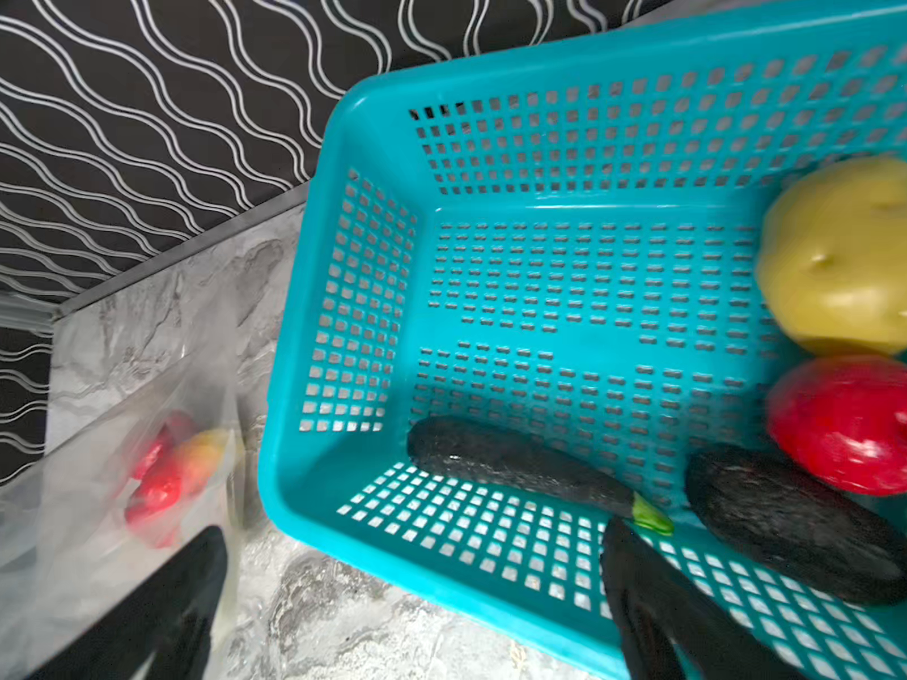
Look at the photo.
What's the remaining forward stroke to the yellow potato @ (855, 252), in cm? About 10.8 cm
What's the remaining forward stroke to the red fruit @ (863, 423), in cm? About 6.8 cm
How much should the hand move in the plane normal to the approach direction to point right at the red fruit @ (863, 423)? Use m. Right 0.198 m, then down 0.022 m
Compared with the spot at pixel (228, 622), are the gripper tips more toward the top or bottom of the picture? Top
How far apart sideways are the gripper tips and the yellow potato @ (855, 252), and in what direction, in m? Right 0.206 m
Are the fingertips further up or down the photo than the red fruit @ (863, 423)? Down
